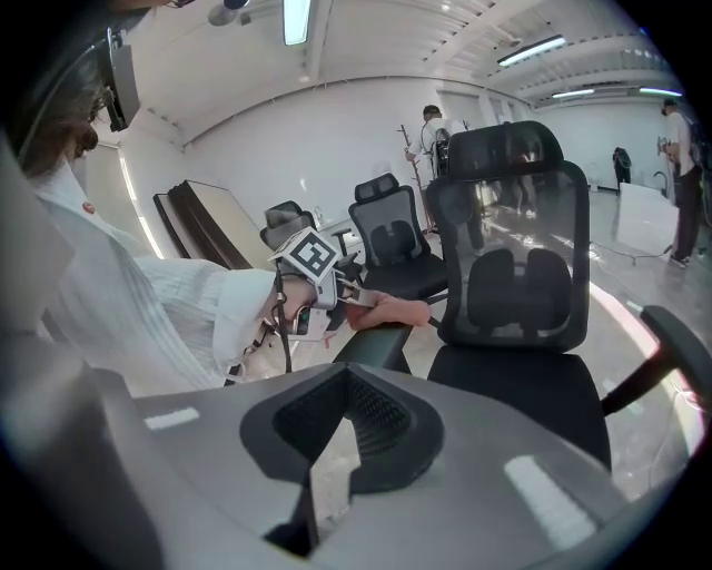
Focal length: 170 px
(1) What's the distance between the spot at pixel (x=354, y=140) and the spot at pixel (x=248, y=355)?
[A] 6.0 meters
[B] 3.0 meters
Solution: [B]
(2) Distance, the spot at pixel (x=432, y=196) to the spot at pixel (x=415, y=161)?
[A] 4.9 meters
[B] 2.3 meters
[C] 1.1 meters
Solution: [B]
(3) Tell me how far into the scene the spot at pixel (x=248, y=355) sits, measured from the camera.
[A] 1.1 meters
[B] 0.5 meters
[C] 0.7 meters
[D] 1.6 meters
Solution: [D]
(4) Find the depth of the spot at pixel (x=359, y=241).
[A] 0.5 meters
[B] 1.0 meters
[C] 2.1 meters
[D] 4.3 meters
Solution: [C]
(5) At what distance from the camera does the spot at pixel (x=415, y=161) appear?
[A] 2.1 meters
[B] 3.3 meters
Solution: [A]
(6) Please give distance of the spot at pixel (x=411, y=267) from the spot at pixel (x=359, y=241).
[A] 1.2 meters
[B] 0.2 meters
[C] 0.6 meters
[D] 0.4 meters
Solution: [A]
